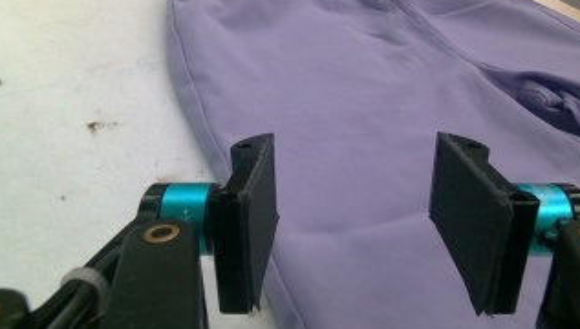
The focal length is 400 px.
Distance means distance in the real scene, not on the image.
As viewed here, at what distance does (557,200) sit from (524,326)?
0.344 feet

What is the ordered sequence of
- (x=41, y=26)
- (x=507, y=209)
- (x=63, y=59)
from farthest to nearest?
1. (x=41, y=26)
2. (x=63, y=59)
3. (x=507, y=209)

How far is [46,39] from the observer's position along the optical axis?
0.797 ft

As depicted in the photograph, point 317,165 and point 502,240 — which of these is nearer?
point 502,240

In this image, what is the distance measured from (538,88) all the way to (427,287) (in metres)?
0.195

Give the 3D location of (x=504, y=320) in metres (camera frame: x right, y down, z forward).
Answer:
(0.086, 0.063, 0.153)

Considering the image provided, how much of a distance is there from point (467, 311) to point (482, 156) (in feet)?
0.303

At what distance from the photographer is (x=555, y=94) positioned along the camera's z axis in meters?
0.267

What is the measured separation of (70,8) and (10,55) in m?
0.062

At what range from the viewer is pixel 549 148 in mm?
238

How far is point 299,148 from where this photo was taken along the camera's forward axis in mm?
206

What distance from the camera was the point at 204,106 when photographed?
21.9cm

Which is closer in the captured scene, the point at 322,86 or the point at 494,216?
the point at 494,216

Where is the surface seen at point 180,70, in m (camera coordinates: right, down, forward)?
(-0.064, -0.055, 0.239)

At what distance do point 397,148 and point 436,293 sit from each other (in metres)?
0.085

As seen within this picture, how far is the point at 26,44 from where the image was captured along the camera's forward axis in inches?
9.30

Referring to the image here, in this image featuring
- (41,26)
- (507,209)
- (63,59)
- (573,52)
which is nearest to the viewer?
(507,209)

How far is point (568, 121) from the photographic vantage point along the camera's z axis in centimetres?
25.6

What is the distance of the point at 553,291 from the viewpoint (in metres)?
0.068

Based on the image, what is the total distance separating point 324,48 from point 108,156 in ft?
0.541

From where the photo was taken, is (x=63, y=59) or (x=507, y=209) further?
(x=63, y=59)

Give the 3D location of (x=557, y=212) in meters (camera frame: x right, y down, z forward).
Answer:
(0.053, 0.010, 0.074)

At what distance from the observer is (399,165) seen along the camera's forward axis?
208 mm
